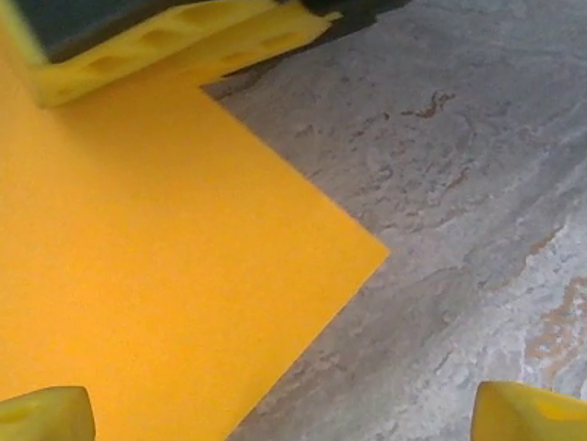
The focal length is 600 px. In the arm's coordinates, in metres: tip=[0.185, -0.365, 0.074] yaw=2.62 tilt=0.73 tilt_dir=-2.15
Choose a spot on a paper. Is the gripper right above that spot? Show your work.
Paper: pixel (82, 254)
Going straight down, the gripper lands at: (267, 399)
Error right in the image ≈ -0.041 m
Error up in the image ≈ 0.031 m
Image right, in the arm's axes = (cos(yaw), sin(yaw)) = (cos(2.62), sin(2.62)) = (-0.867, 0.498)
Image up, in the arm's axes = (-sin(yaw), cos(yaw)) = (-0.498, -0.867)
Move = error right × image right + error up × image up = -0.041 × (-0.867, 0.498) + 0.031 × (-0.498, -0.867) = (0.020, -0.047) m
Target = tip + move = (0.185, -0.365) + (0.020, -0.047) = (0.205, -0.412) m
Distance to move = √(0.020² + (-0.047)²) = 0.051 m
Lined up (within 0.02 m)? 0.051 ≥ 0.02, so no
